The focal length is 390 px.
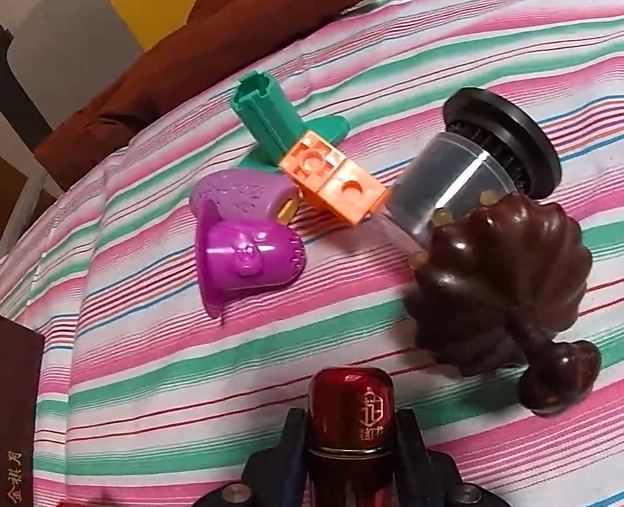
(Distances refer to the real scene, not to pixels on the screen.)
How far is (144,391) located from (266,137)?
0.15 meters

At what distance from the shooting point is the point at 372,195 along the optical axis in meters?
0.14

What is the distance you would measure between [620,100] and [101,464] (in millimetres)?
362

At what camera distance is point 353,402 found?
9.6 centimetres

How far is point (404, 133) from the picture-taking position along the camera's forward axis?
0.673 ft

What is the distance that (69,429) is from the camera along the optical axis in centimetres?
20.3

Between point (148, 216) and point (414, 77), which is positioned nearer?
point (414, 77)

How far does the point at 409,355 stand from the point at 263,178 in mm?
119

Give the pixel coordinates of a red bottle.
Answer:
(350, 476)

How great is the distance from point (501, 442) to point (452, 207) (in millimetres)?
80

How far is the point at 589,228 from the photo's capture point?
13.0cm

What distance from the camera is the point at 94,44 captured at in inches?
28.27

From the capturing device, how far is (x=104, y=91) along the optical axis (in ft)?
1.40

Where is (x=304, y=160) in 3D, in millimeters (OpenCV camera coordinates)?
(-3, -36, 146)

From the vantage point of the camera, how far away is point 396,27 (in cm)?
27.6

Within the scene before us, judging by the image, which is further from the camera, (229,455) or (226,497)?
(229,455)

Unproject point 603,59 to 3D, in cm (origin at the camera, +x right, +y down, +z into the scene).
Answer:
(18.1, -13.8, 17.4)

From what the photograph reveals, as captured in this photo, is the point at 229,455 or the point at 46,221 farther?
the point at 46,221
